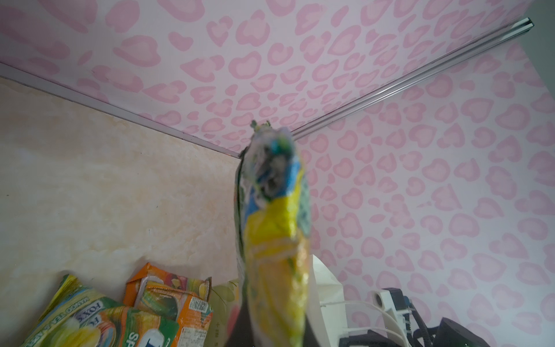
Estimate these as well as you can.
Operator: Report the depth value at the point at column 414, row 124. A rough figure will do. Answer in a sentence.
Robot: I'd estimate 0.66 meters.
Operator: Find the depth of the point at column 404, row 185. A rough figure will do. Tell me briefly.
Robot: Around 0.65 meters.
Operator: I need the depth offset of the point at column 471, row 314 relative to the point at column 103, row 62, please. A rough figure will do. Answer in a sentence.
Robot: That's about 0.25 meters.
